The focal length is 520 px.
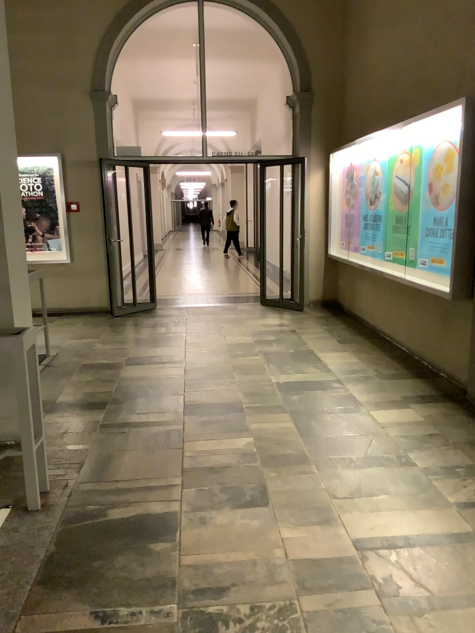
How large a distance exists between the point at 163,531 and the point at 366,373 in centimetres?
270

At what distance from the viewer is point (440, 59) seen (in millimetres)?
4250

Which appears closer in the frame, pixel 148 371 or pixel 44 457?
pixel 44 457

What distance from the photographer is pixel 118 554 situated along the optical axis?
7.40ft

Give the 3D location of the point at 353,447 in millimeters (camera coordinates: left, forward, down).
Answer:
(-719, 3207, 846)

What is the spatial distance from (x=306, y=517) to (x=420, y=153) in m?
3.37

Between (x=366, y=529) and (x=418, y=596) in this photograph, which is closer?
(x=418, y=596)

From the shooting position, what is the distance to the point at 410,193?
4.80 meters

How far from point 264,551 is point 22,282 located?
218 centimetres

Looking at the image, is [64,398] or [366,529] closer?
[366,529]

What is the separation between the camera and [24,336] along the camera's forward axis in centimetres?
267

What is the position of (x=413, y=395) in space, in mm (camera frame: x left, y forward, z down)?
(-1378, 4082, 672)

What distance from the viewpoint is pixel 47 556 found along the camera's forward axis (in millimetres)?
2244

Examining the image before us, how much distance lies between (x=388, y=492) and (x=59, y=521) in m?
1.64

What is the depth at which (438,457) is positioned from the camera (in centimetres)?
306

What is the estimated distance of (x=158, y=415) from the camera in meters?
3.77

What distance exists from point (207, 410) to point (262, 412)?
403 millimetres

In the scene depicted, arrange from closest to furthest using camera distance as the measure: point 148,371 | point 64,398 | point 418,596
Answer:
point 418,596 < point 64,398 < point 148,371

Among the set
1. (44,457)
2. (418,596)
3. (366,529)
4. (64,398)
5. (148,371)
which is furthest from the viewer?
(148,371)

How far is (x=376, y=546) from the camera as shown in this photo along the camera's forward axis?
2.28 m

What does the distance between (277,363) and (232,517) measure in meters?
2.52

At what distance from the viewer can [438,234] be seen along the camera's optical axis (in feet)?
14.6

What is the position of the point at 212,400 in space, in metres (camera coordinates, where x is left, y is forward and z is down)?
(0.18, 4.04, 0.70)
